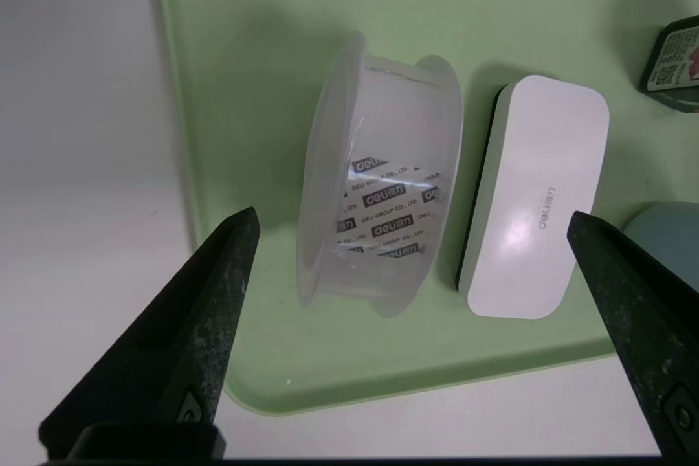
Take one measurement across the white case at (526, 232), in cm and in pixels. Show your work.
True span: about 12.9 cm
Opposite edges: (508, 318), (560, 80)
Apparent span = sqrt((560 - 508)^2 + (318 - 80)^2) = 244 px
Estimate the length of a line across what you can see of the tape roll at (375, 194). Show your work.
True span: about 8.1 cm
Opposite edges: (361, 296), (396, 61)
Apparent span = sqrt((396 - 361)^2 + (296 - 61)^2) = 238 px
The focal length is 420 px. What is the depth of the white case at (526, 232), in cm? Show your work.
Distance from the camera = focal length * true span / apparent span = 420 * 12.9 / 244 = 22.2 cm
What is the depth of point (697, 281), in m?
0.212
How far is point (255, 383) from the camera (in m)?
0.236
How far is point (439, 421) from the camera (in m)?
0.275
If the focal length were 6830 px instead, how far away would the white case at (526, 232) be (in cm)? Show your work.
Distance from the camera = focal length * true span / apparent span = 6830 * 12.9 / 244 = 361.1 cm
